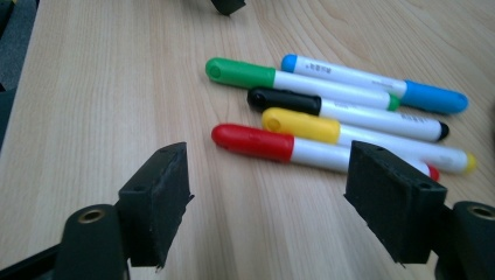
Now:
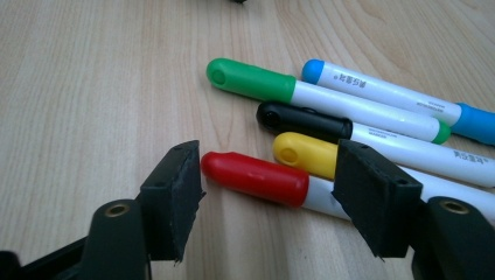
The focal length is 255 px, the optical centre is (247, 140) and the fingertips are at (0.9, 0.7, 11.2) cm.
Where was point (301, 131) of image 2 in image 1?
[282, 106]
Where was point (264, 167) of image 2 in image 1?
[256, 133]
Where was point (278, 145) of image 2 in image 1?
[265, 118]
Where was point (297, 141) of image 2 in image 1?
[279, 114]
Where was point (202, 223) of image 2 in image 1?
[212, 186]
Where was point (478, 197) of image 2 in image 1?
[427, 150]
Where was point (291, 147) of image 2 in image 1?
[275, 118]
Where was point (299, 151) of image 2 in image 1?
[281, 120]
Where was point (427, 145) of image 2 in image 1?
[382, 112]
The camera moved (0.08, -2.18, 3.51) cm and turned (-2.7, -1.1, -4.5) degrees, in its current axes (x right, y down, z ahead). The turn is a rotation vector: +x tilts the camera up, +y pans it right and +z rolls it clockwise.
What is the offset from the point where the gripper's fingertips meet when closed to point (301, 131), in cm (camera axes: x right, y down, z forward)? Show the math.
Same point in image 1: (282, 106)
Lens distortion: small
Without the rotation = (282, 106) rotated by (2.7, 1.1, 4.5) degrees = (290, 97)
Parallax in y = 97 - 131 = -34 px
Pixels from centre = 97 - 140 = -43 px
Depth = (focal length · move down - pixels from centre · move ahead) / parallax = (255 · (-2.18) - (-43) · 3.51) / (-34) = (-555.9 - (-150.93)) / (-34) = -404.97 / (-34) = 11.9 cm
Right of the camera = (x - centre x) · depth / focal length = (301 - 247) · 11.9 / 255 = 2.5 cm
Down from the camera = (y - centre y) · depth / focal length = (131 - 140) · 11.9 / 255 = -0.4 cm
Offset = (right, down, depth) - fingertips = (2.5, -0.4, 11.9) - (0.9, 0.7, 11.2) = (1.6, -1.1, 0.7) cm
Would the fingertips close on that exact spot? maybe
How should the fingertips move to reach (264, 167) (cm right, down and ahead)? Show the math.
Same point in image 1: (256, 133)
Lens distortion: small
Without the rotation = (256, 133) rotated by (2.7, 1.1, 4.5) degrees = (262, 122)
Parallax in y = 122 - 167 = -45 px
Pixels from centre = 122 - 140 = -18 px
Depth = (focal length · move down - pixels from centre · move ahead) / parallax = (255 · (-2.18) - (-18) · 3.51) / (-45) = (-555.9 - (-63.18)) / (-45) = -492.72 / (-45) = 10.9 cm
Right of the camera = (x - centre x) · depth / focal length = (264 - 247) · 10.9 / 255 = 0.7 cm
Down from the camera = (y - centre y) · depth / focal length = (167 - 140) · 10.9 / 255 = 1.2 cm
Offset = (right, down, depth) - fingertips = (0.7, 1.2, 10.9) - (0.9, 0.7, 11.2) = (-0.2, 0.5, -0.3) cm
Would the fingertips close on that exact spot? yes
